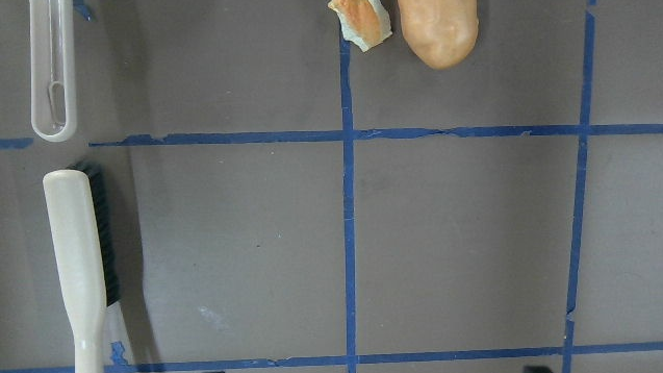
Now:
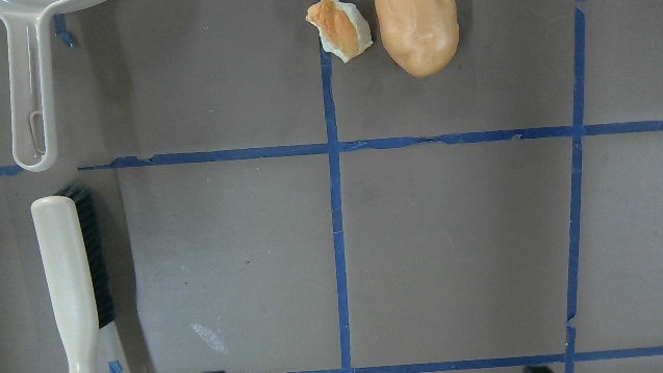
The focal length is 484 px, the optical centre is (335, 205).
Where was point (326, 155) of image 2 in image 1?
[341, 142]
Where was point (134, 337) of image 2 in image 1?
[138, 318]
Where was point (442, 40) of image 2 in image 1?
[463, 33]
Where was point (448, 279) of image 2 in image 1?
[453, 270]
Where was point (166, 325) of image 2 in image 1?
[171, 307]
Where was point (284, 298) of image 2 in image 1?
[292, 283]
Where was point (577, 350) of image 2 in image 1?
[575, 343]
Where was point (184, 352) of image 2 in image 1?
[188, 335]
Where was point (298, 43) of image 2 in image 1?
[318, 30]
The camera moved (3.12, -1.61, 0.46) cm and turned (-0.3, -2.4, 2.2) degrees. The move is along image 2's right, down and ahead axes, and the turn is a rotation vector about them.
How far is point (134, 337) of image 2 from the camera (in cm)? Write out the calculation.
In image 1: (138, 318)
Lens distortion: small
With the camera's turn undone = (138, 318) rotated by (0.3, 2.4, -2.2) degrees = (166, 321)
Parallax in x = 166 − 134 = 32 px
Pixels from centre = 166 − 335 = -169 px
Depth = (focal length × move right − pixels from centre × move ahead) / parallax = (484 × 3.12 − (-169) × 0.46) / 32 = (1510.08 − (-77.74)) / 32 = 1587.82 / 32 = 49.6 cm
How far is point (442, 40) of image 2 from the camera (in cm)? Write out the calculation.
In image 1: (463, 33)
Lens distortion: small
With the camera's turn undone = (463, 33) rotated by (0.3, 2.4, -2.2) degrees = (478, 23)
Parallax in x = 478 − 442 = 36 px
Pixels from centre = 478 − 335 = 143 px
Depth = (focal length × move right − pixels from centre × move ahead) / parallax = (484 × 3.12 − 143 × 0.46) / 36 = (1510.08 − 65.78) / 36 = 1444.3 / 36 = 40.1 cm
